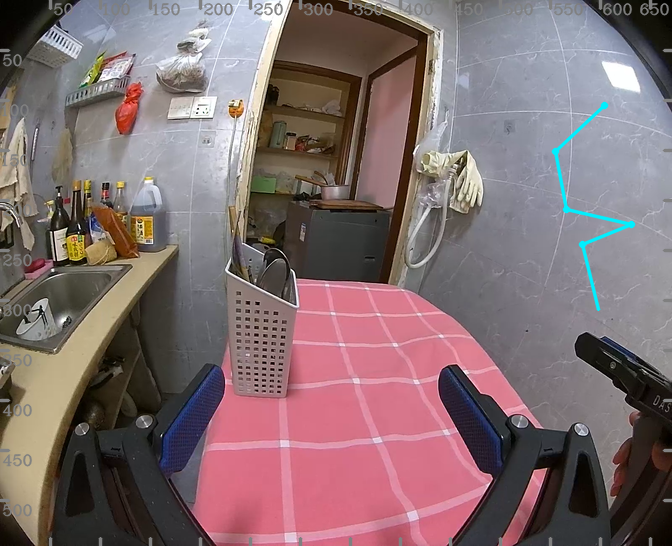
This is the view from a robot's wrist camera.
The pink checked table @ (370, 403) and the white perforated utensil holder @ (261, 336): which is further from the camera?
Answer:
The pink checked table
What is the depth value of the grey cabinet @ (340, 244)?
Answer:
1.422 m
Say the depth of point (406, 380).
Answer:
0.371 m
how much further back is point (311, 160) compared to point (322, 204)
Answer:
0.710 m
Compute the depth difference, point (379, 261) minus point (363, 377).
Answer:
1.189 m
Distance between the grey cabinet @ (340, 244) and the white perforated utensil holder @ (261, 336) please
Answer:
1.203 m
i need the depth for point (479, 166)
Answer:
0.807 m
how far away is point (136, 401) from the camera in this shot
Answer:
0.863 m
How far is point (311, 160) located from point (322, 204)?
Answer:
0.995 m
